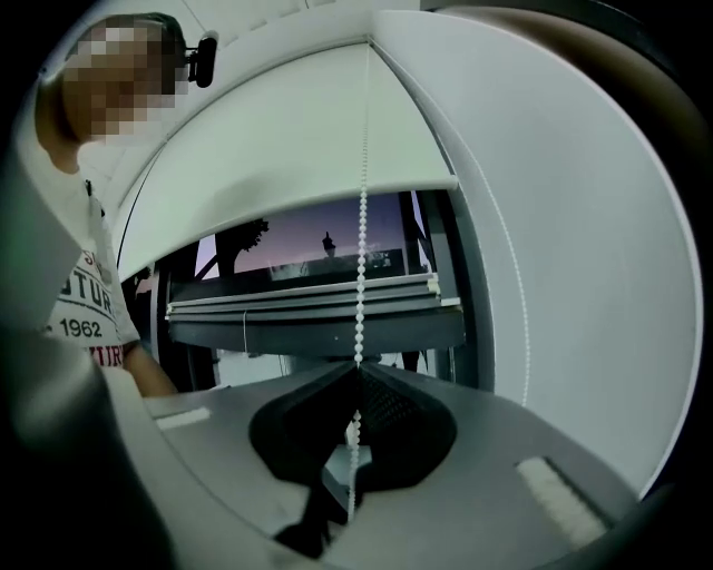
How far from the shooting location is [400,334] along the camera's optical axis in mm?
278

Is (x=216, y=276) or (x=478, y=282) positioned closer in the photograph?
(x=478, y=282)

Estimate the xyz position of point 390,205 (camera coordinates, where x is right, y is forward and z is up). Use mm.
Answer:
(61, 325, 157)

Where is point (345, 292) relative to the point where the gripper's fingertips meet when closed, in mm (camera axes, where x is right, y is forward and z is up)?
(-19, 190, 34)

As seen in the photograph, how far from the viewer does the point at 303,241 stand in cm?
34.9

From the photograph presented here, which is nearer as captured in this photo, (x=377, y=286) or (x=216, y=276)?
(x=377, y=286)

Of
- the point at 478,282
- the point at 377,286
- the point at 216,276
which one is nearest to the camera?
the point at 478,282

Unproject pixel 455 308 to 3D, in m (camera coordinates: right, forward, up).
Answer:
(0.165, 0.270, -0.048)

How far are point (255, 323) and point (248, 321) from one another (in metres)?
0.017

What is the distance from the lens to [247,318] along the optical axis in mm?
316

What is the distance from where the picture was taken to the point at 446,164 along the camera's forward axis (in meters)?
0.251

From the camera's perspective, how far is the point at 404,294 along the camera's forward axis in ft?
0.908

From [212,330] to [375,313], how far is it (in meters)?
0.415

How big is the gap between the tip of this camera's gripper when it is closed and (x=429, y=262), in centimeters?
23.9

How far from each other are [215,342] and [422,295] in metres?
0.492

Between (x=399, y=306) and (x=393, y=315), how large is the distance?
23 millimetres

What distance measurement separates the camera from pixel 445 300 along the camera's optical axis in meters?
0.258

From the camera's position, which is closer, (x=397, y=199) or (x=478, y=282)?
(x=478, y=282)

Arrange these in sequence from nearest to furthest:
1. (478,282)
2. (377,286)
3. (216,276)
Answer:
(478,282), (377,286), (216,276)

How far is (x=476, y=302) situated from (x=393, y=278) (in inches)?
5.44

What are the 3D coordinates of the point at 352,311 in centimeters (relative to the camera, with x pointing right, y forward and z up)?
(-1.4, 28.2, -5.0)

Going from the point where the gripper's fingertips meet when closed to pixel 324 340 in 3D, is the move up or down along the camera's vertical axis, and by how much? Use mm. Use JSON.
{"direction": "down", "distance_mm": 55}

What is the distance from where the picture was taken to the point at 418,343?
0.271 meters

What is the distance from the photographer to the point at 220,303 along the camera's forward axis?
0.341 m

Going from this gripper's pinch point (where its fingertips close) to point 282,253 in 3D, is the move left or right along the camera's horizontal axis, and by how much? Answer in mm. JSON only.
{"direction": "left", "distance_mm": 167}

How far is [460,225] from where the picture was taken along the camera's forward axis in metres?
0.245

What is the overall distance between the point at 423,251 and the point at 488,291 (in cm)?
13.1
